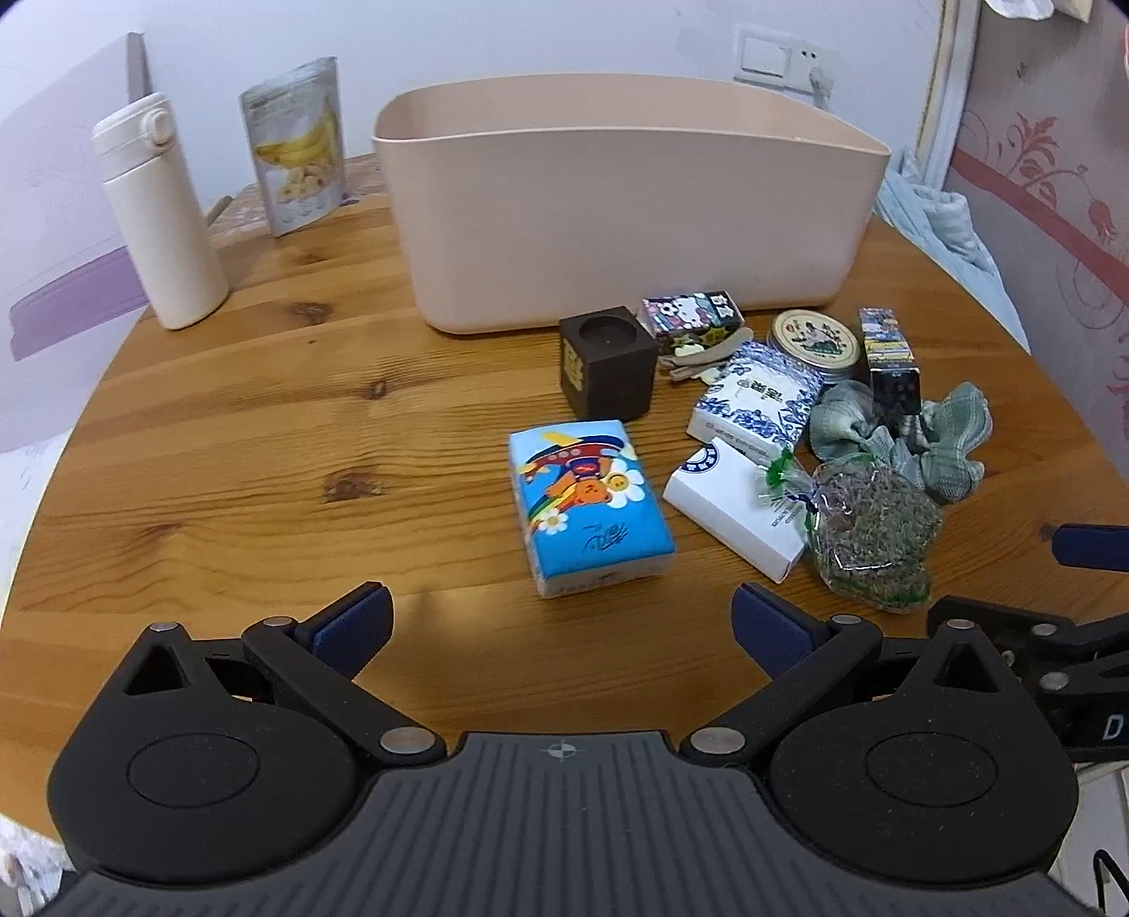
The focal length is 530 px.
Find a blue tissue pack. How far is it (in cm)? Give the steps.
Position in the image: (589, 505)
Edge pixels: (519, 518), (651, 488)
Apparent size = √((651 − 519)² + (518 − 488)²) = 135 px
Real size ≈ 5.0 cm
Distance = focal length × real size / apparent size = 530 × 5.0 / 135 = 19.6 cm
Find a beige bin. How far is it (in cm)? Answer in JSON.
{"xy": [627, 205], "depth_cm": 23.8}
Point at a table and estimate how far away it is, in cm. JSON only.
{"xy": [281, 451], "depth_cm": 23.2}
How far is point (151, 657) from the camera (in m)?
0.068
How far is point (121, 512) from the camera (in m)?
0.205
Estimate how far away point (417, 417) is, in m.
0.247
